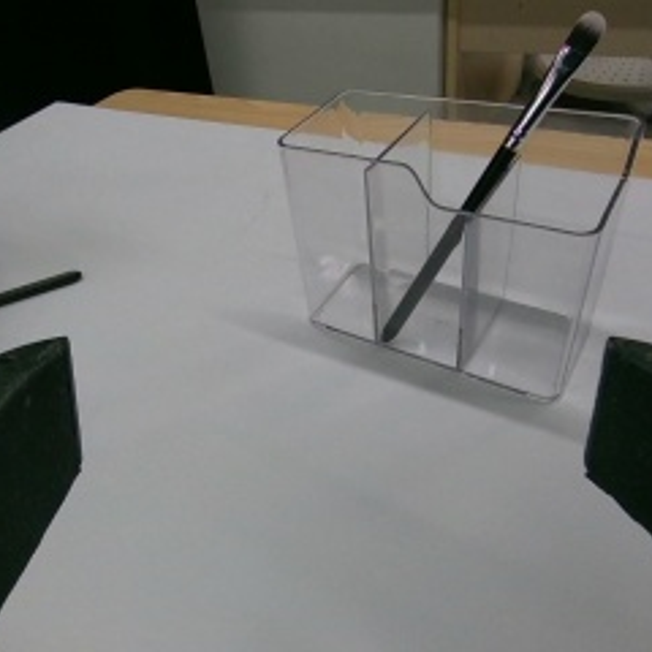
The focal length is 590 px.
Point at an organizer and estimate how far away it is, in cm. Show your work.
Pixel: (387, 156)
Endpoints: (403, 351), (470, 102)
Apparent span = √((470 - 403)² + (351 - 102)²) = 258 px
Actual span ≈ 11.3 cm
Distance from the camera = focal length · actual span / apparent span = 590 · 11.3 / 258 = 25.8 cm
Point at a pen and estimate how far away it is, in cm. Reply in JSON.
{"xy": [50, 283], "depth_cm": 37.2}
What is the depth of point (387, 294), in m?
0.263
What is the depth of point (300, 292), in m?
0.333
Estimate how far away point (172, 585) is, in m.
0.215
